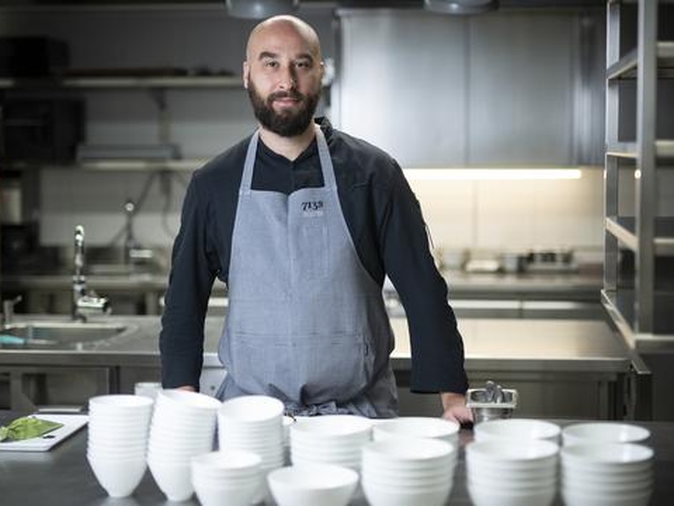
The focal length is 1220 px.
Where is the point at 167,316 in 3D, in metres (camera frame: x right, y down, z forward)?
(-0.47, 0.18, 3.42)

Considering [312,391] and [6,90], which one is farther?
[6,90]

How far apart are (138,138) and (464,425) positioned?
4611mm

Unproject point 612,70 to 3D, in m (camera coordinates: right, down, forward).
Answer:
(0.53, -0.35, 2.38)

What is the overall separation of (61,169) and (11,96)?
0.50 meters

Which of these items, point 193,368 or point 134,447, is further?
point 193,368

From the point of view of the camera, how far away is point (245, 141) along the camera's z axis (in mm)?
3510

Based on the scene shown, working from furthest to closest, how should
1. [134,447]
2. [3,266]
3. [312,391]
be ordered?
[3,266]
[312,391]
[134,447]

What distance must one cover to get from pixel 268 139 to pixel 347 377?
71 cm

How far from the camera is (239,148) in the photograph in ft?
11.4

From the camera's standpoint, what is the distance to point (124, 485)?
2393 millimetres

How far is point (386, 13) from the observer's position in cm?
652

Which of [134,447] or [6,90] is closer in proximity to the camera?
[134,447]

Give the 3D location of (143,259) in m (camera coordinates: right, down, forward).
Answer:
(-1.10, 0.04, 6.95)

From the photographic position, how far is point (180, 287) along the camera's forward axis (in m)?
3.42

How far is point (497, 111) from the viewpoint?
21.5 ft

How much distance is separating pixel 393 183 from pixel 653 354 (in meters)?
1.50

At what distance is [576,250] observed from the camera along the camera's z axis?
23.0 ft

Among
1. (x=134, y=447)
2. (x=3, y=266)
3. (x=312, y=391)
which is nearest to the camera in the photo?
(x=134, y=447)

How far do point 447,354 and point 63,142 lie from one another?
13.6 ft

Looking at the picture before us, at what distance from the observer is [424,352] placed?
3.27 meters

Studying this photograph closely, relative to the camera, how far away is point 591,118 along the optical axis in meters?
6.44

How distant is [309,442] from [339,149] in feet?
4.18
